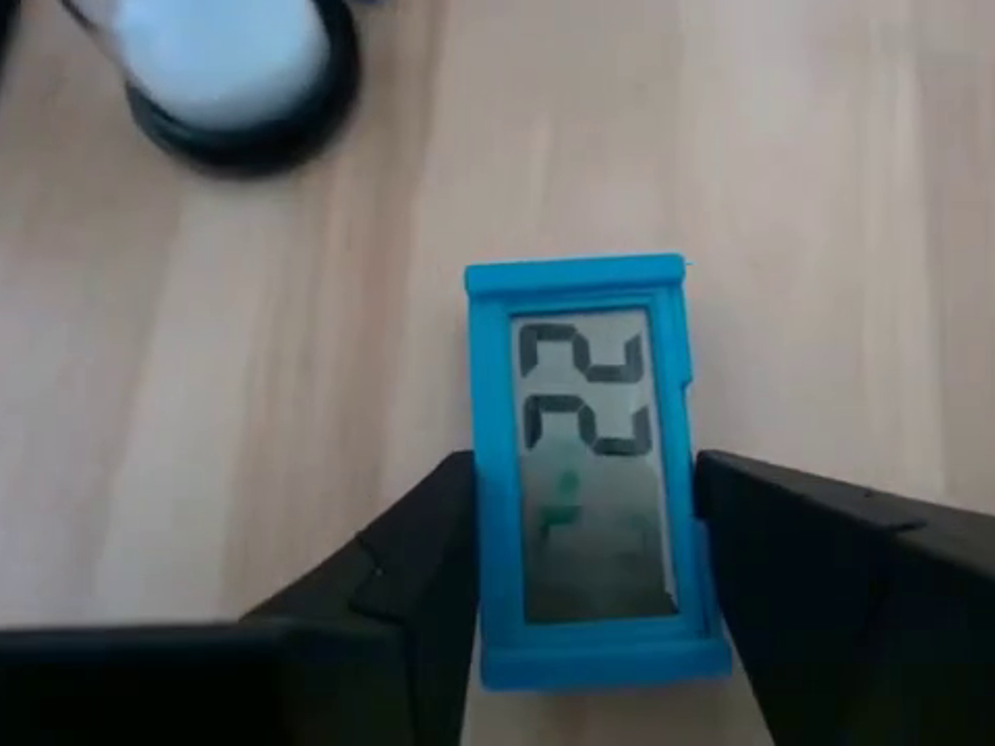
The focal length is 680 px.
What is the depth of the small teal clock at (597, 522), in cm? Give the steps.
True size ≈ 6.3 cm
Edges: (582, 257), (607, 685)
Size in the image = √((607 − 582)² + (685 − 257)²) = 429 px
Distance from the camera = focal length × true size / size in the image = 680 × 6.3 / 429 = 10.0 cm
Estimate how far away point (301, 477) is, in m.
0.12
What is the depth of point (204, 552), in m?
0.11
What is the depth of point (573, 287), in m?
0.10
